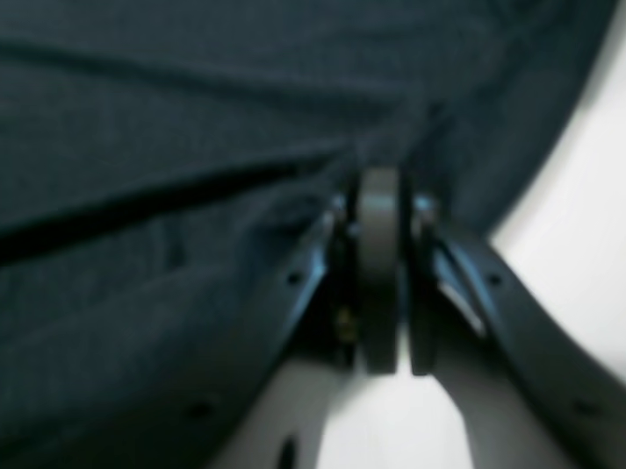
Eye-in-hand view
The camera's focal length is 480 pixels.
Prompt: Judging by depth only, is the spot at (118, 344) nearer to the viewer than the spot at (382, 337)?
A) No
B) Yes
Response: A

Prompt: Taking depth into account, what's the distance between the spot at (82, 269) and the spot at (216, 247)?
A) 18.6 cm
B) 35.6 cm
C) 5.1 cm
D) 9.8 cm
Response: C

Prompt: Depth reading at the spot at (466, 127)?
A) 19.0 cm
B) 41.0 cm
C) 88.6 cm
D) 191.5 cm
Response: A

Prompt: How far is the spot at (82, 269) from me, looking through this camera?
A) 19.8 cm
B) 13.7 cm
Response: A

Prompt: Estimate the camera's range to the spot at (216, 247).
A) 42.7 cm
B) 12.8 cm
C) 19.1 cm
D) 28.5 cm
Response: C

